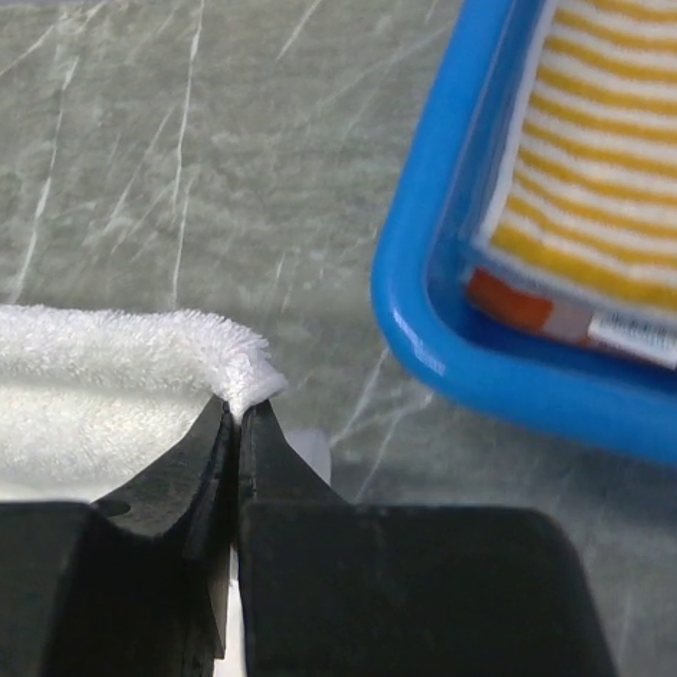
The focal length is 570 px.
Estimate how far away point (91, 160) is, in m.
0.393
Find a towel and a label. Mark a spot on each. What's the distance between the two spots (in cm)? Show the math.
Towel: pixel (597, 220), depth ≈ 23.3 cm
Label: pixel (644, 339), depth ≈ 23.1 cm
Difference across the image ≈ 5.3 cm
Depth difference = 23.3 - 23.1 = 0.2 cm
Straight-line distance = √(difference across the image² + depth difference²) = √(5.3² + 0.2²) = 5.3 cm
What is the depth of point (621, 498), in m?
0.254
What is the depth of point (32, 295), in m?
0.366
